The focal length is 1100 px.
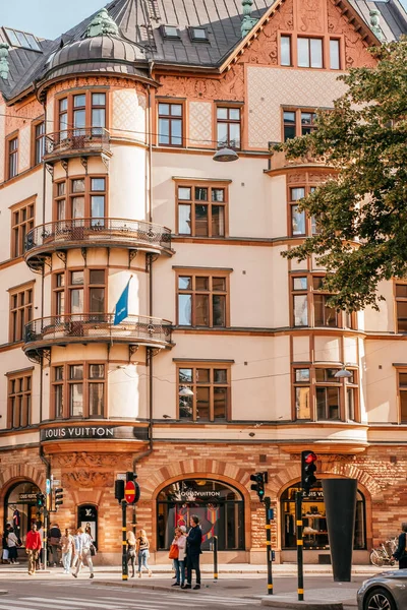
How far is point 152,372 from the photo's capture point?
149ft

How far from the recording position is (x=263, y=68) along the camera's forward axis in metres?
48.8

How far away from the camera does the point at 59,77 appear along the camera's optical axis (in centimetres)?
4656

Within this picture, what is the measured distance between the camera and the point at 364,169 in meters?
30.1

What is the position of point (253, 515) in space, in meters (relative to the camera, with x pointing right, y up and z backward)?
(2.06, -8.63, -45.12)

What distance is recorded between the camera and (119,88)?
153 feet

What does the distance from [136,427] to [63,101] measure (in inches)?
559

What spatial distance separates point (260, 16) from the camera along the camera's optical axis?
168 feet

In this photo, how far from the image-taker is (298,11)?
1954 inches

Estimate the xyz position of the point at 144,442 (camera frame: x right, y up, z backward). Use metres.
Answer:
(-2.36, -5.55, -44.47)

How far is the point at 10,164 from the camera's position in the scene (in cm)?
5162

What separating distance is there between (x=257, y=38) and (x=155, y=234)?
10.4 m

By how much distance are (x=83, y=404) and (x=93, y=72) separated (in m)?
13.8

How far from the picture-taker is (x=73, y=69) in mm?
46438

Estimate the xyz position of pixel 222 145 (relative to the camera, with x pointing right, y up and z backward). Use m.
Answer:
(0.82, 6.89, -47.81)

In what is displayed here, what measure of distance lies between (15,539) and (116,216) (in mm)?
14113

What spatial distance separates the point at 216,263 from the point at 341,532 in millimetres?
18889

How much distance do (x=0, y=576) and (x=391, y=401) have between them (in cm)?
1853
